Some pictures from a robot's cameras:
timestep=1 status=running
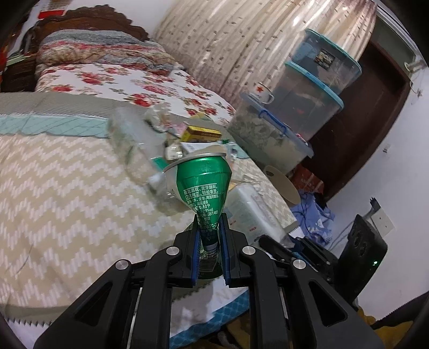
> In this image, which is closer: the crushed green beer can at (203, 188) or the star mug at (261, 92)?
The crushed green beer can, it seems.
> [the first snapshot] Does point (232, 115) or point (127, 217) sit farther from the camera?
Farther: point (232, 115)
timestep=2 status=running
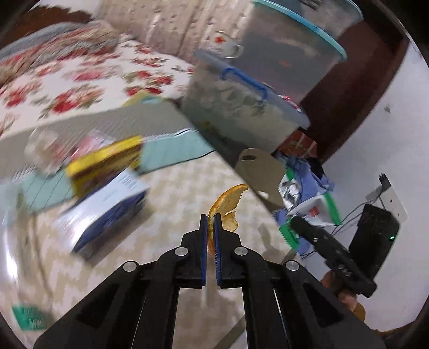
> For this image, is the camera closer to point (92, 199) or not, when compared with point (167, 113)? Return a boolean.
true
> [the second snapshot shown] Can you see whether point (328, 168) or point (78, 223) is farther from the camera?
Point (328, 168).
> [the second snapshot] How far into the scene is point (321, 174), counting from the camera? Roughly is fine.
I'd say 0.89 m.
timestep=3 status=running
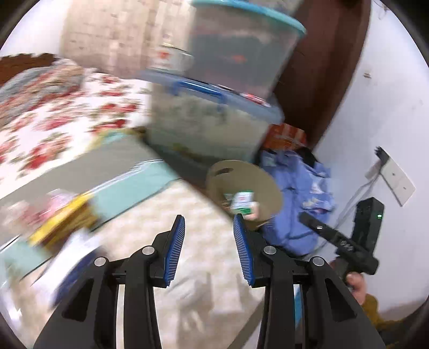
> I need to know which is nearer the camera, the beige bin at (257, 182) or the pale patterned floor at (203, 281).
The pale patterned floor is closer.
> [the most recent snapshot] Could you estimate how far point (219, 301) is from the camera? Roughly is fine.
0.19 m, roughly.
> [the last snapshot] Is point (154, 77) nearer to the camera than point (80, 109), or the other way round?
point (154, 77)
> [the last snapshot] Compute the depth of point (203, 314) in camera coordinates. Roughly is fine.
Somewhere near 0.17 m.
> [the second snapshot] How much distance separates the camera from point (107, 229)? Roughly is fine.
0.14 m, roughly.
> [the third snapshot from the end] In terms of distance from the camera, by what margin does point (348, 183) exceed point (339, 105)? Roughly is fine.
Around 0.53 m, I think.
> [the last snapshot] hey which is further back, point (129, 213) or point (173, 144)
point (173, 144)
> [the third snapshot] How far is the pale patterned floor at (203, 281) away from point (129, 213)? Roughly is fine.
About 0.17 m, straight-line.
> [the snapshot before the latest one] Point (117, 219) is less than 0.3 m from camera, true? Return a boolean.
true
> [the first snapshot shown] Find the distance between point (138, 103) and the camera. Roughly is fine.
The camera is 0.61 m from point (138, 103).
